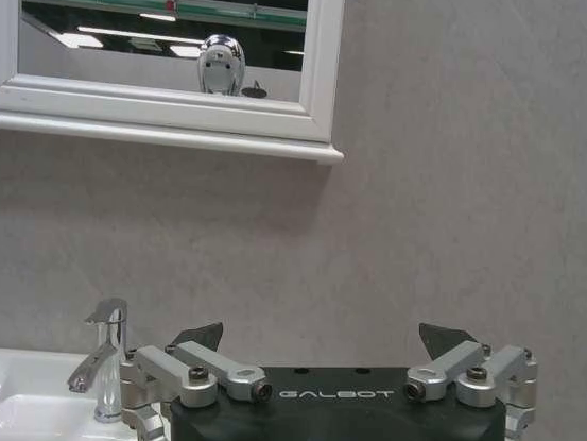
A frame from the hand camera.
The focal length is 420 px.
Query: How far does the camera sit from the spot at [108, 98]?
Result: ~56.4 cm
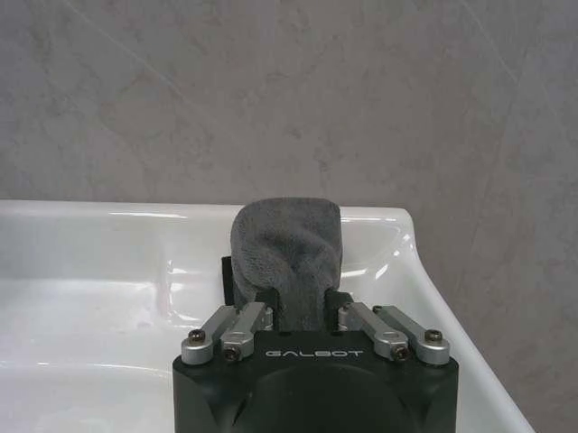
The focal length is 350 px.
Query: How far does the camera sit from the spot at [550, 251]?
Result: ~35.9 cm
